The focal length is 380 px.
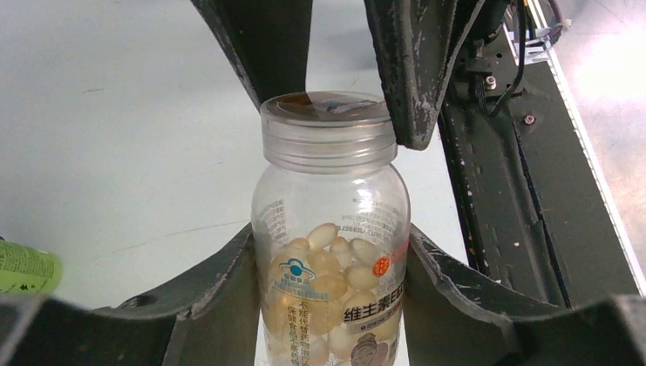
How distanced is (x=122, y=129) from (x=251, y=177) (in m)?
0.166

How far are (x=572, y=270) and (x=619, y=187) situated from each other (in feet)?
0.326

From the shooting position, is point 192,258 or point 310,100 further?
point 192,258

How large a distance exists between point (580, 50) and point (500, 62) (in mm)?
97

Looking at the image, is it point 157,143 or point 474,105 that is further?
point 157,143

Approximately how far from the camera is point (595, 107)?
0.370 m

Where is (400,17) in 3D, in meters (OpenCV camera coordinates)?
(0.016, -0.035, 0.078)

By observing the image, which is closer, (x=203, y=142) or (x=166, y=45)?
(x=203, y=142)

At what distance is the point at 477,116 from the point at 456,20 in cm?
30.4

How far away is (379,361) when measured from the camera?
12.0 cm

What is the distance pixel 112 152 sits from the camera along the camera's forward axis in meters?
0.418

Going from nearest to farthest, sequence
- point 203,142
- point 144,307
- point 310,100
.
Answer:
point 144,307 → point 310,100 → point 203,142

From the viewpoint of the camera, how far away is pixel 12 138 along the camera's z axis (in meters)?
0.441

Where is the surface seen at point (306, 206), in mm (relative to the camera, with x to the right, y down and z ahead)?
(-4, 6, 100)

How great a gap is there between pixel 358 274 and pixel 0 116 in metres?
0.536

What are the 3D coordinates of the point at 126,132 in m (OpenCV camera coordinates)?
(-0.217, -0.056, 0.425)

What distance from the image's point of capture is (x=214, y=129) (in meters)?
0.414

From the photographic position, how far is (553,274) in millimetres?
313

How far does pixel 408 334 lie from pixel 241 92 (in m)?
0.363

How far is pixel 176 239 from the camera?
0.371m

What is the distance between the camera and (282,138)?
97 mm

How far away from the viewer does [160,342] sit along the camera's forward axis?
5.5 cm

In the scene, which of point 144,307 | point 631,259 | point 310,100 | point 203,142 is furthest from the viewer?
point 203,142
